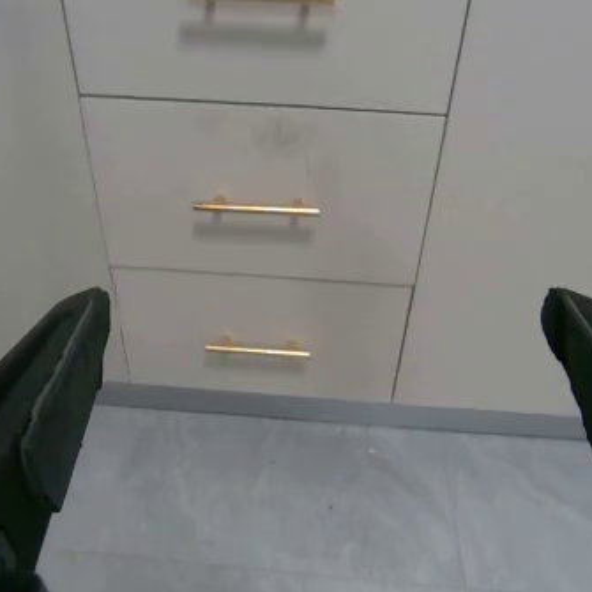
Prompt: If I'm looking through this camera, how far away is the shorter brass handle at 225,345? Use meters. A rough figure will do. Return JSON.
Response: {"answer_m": 0.87}

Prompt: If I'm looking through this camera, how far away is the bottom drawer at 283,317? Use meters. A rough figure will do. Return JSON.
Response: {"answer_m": 0.83}

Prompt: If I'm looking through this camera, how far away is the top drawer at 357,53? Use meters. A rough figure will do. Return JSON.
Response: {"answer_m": 0.60}

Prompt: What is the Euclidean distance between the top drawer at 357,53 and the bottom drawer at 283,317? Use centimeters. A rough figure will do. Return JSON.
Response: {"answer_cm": 37}

